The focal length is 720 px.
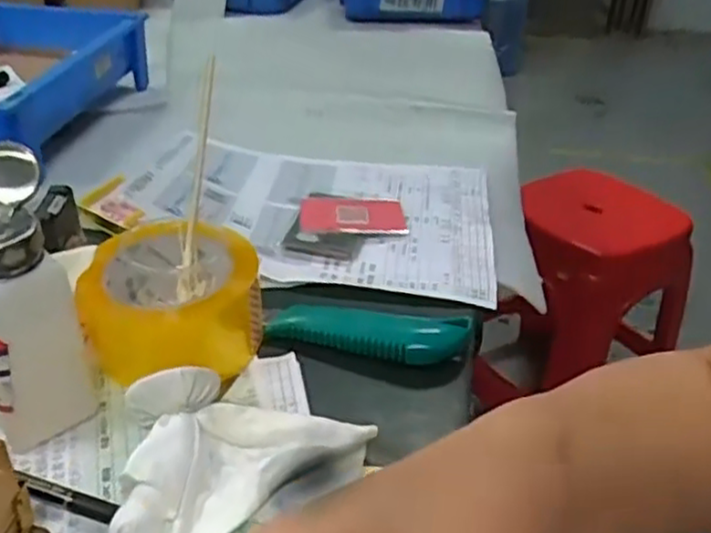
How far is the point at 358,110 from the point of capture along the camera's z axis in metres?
0.774

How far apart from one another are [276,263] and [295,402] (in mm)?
143

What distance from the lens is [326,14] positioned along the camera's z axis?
3.321ft

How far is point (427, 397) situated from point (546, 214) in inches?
29.68

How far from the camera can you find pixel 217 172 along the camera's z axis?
2.046 ft

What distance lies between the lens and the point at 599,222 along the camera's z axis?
116.7cm

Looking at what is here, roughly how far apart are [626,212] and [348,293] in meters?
0.816

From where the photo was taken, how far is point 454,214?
600 millimetres

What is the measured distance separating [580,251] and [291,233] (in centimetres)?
69.3

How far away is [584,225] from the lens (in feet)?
3.709

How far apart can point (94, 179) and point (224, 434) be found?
0.440 meters

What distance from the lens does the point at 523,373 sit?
1.530 metres

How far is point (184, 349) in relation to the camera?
431mm

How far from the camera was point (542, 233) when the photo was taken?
1126 millimetres

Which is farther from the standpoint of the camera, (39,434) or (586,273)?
(586,273)

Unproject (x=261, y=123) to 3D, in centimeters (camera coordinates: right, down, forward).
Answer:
(-11.3, -17.2, 85.8)

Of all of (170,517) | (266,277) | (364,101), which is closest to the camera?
(170,517)

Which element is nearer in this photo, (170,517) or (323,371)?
(170,517)

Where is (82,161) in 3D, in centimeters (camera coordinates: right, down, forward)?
(-28.1, -10.9, 72.4)

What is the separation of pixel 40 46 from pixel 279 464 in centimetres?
64.7

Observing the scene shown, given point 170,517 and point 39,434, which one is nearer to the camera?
point 170,517

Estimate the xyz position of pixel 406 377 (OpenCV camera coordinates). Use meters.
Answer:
(0.032, 0.069, 0.450)

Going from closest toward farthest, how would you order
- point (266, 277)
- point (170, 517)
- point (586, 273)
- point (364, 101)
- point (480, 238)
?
point (170, 517)
point (266, 277)
point (480, 238)
point (364, 101)
point (586, 273)
